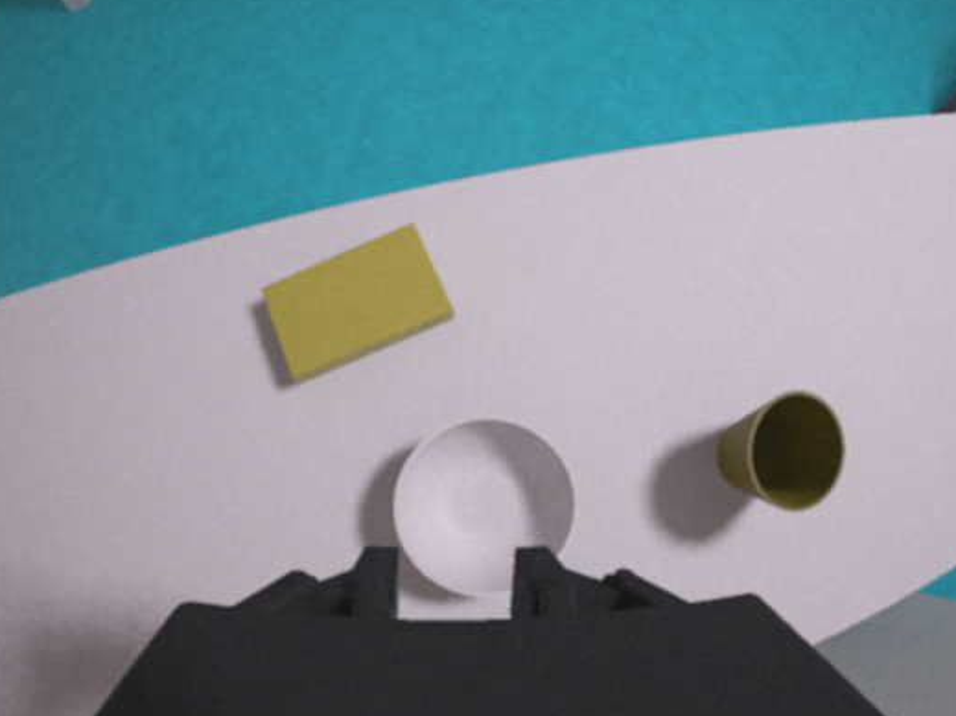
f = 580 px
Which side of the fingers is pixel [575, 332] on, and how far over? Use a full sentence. In the left-right direction, pixel [575, 332] is displaced from the claw by 121 mm to the right.
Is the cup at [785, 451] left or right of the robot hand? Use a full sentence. Aligning the TCP with the cup at [785, 451] requires a shift to the right.
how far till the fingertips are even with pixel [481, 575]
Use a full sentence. The forward distance from the fingertips along the tool axis to pixel [481, 575] is 267 mm.
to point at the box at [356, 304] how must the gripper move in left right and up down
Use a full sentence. The lateral and vertical move bringing the gripper in line with the box at [356, 304] is 61 mm to the left and 58 mm up.
